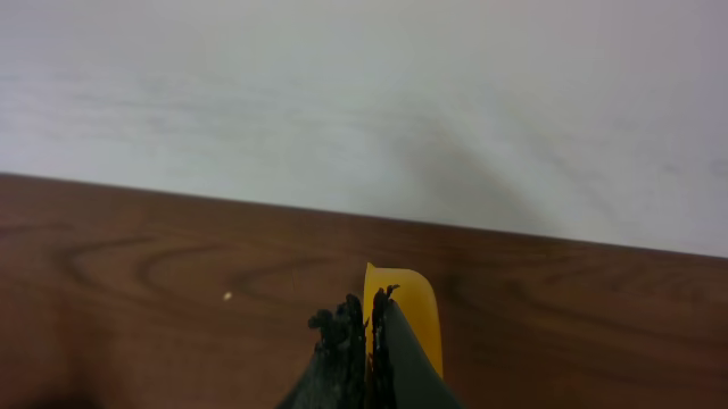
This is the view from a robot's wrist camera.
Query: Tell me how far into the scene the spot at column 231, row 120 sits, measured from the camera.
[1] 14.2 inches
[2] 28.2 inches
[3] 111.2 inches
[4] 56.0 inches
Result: 1
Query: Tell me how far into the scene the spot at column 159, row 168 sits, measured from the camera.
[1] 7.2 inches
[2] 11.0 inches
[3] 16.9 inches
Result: 3
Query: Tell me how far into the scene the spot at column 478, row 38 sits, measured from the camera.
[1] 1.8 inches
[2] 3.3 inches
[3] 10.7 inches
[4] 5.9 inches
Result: 3
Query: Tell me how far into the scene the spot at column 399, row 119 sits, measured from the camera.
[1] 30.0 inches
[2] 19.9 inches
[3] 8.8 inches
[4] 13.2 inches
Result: 4
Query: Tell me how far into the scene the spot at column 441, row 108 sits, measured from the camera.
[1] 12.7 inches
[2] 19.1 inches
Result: 1
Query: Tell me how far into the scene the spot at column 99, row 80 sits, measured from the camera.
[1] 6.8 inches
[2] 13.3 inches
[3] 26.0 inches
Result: 2
